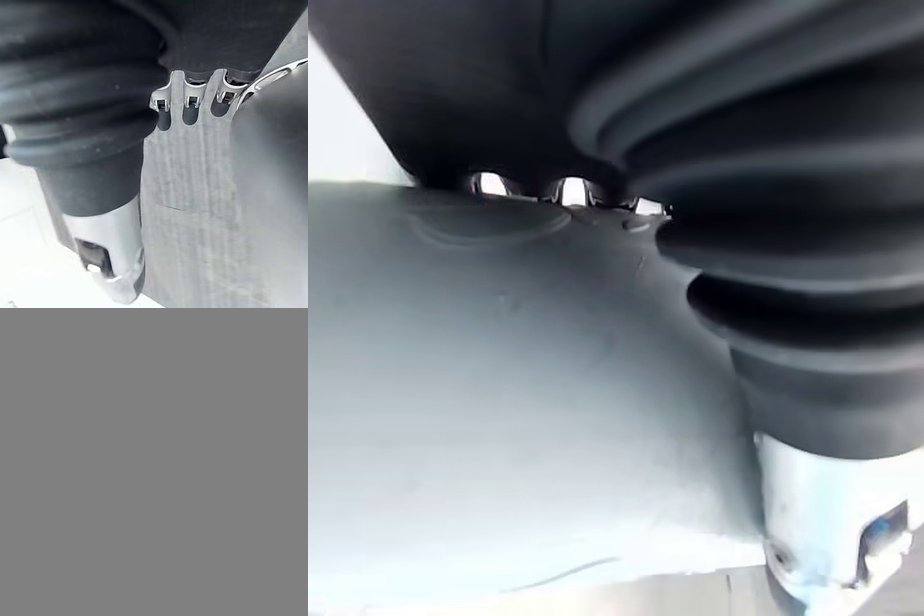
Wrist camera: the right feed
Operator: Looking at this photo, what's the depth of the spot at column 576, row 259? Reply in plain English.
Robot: The spot at column 576, row 259 has a depth from the camera of 3.3 inches.
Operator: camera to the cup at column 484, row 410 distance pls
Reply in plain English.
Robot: Looking through the camera, the cup at column 484, row 410 is about 2.8 inches away.
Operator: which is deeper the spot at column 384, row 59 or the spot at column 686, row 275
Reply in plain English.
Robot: Of the spot at column 384, row 59 and the spot at column 686, row 275, the more distant from the viewpoint is the spot at column 686, row 275.
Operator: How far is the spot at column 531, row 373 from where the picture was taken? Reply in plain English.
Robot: The depth of the spot at column 531, row 373 is 2.9 inches.
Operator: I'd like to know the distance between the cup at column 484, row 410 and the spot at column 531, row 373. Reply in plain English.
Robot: A string stretched from the cup at column 484, row 410 to the spot at column 531, row 373 would measure 0.4 inches.
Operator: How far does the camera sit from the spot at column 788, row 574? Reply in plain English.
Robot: The camera is separated from the spot at column 788, row 574 by 3.0 inches.
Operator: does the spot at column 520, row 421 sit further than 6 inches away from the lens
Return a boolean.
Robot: False
